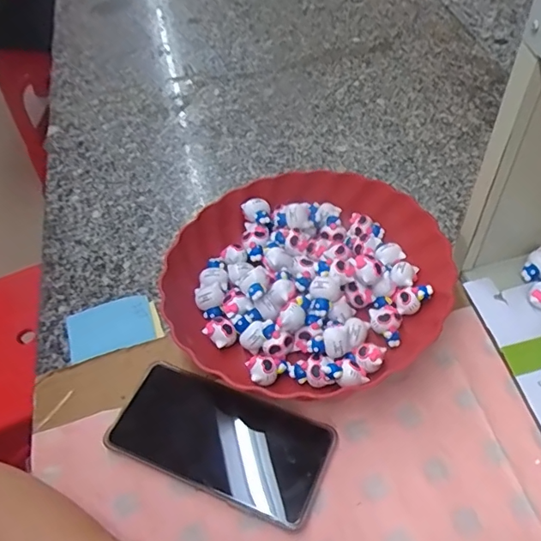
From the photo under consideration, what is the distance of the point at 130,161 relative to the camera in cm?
60.4

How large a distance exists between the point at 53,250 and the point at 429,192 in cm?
39.6

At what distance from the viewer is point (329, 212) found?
1.595 ft

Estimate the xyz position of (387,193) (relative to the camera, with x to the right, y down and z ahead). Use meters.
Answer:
(0.112, -0.074, 0.476)

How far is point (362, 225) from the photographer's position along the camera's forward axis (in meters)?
0.48

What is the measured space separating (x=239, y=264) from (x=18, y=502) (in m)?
0.25

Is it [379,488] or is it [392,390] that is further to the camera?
[392,390]

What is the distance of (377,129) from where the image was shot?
0.60 meters

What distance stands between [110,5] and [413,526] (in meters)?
0.87

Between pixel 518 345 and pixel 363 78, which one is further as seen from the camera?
pixel 363 78

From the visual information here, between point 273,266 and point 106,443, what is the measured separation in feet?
0.64

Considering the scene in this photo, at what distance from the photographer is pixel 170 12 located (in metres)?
0.79

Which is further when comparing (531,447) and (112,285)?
(112,285)

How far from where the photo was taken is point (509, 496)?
337 millimetres

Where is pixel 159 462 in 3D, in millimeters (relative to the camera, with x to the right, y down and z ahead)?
(-84, 146, 384)

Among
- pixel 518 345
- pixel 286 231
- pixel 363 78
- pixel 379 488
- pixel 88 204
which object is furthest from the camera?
pixel 363 78

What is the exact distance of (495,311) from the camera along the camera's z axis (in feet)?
1.34

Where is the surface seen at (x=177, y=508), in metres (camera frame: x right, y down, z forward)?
(-0.065, 0.170, 0.357)

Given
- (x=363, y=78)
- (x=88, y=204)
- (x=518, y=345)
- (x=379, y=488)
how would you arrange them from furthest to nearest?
(x=363, y=78), (x=88, y=204), (x=518, y=345), (x=379, y=488)

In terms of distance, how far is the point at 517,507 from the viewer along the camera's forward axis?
1.089 ft

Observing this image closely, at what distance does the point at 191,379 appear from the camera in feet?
1.37

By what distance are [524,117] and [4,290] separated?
32.27 inches

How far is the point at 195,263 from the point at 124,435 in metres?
0.16
